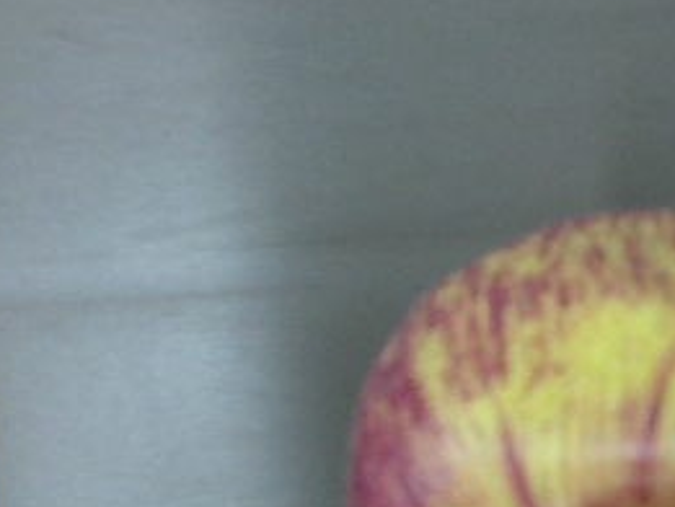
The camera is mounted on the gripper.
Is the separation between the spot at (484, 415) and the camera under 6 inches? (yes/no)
Yes.
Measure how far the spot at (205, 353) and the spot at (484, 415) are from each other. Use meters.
0.167 meters.
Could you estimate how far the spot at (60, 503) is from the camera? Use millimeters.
286 millimeters.
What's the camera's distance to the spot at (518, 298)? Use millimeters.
117 millimeters.
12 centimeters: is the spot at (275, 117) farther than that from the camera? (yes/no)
Yes.
